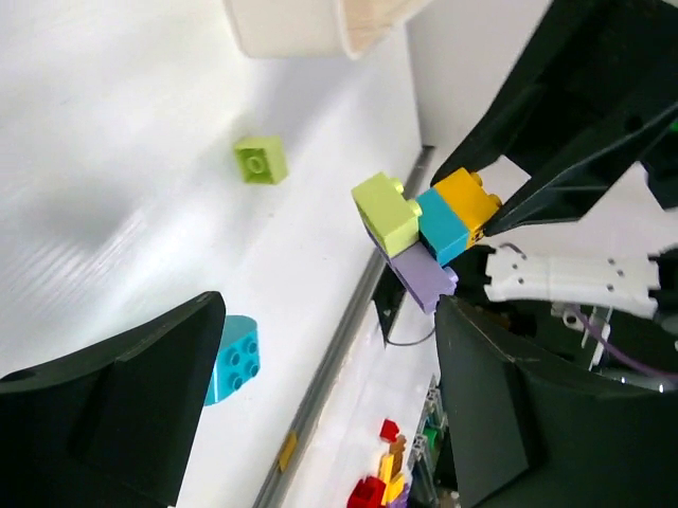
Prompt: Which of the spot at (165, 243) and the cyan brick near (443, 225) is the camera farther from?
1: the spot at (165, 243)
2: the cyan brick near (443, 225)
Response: 1

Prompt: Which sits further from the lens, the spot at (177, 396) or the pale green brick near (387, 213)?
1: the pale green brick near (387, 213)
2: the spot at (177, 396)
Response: 1

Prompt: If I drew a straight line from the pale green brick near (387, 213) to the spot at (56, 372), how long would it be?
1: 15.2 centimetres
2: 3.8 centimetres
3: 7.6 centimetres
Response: 1

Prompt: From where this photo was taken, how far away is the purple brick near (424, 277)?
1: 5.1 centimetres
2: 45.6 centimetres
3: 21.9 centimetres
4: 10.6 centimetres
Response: 3

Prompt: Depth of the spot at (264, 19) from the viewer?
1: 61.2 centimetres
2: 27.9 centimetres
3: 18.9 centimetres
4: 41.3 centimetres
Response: 2

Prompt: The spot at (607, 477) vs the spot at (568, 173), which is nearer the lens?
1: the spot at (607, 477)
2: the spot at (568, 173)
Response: 1

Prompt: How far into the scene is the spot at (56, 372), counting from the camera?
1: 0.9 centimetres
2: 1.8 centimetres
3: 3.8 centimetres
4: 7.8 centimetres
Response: 4

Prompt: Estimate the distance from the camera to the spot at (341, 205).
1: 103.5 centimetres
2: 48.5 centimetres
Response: 2

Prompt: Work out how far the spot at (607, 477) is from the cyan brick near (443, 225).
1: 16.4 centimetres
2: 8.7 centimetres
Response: 1

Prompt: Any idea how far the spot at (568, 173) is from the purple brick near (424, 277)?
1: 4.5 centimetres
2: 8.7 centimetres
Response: 2

